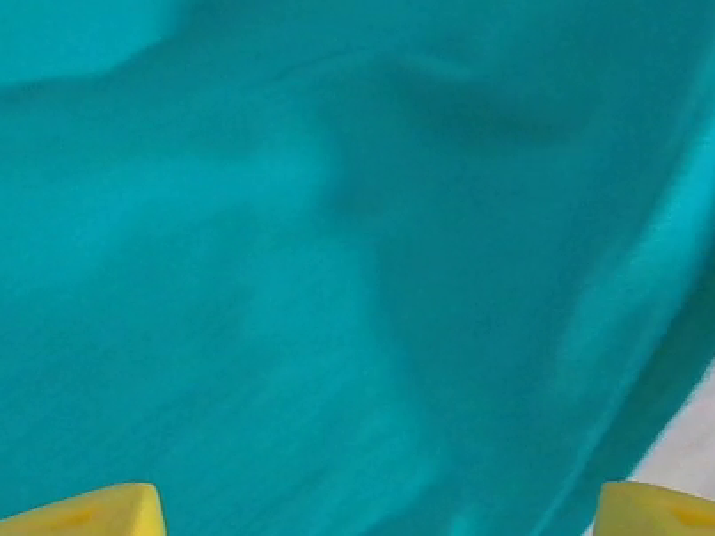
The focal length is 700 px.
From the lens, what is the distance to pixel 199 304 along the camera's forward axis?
21.0 centimetres

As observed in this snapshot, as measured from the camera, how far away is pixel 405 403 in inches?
8.61

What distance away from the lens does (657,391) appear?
0.819ft

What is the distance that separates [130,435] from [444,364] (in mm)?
97

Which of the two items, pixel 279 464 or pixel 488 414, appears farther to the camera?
pixel 488 414

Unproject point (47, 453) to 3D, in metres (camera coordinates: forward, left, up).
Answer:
(0.186, 0.082, -0.049)

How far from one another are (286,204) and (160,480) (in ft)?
0.297

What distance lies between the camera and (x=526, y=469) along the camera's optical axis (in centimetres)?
22.3

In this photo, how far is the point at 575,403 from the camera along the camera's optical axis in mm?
234

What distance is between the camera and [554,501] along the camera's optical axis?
0.222 metres

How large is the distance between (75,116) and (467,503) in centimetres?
16.8

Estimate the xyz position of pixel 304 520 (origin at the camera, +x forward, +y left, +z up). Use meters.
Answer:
(0.199, 0.015, -0.072)

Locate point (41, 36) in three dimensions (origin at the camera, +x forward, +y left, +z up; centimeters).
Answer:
(21.3, 9.7, 7.1)

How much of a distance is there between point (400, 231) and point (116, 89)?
101 mm

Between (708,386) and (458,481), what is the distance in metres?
0.112

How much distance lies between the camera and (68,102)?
0.698 ft

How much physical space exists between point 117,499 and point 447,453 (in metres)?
0.148

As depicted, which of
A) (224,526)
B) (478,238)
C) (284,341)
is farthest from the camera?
(478,238)

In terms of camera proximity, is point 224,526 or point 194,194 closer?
point 224,526

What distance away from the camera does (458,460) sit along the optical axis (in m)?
0.218

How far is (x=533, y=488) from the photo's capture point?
0.222 metres

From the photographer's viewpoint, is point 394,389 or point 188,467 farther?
point 394,389

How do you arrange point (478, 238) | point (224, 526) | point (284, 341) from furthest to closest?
1. point (478, 238)
2. point (284, 341)
3. point (224, 526)
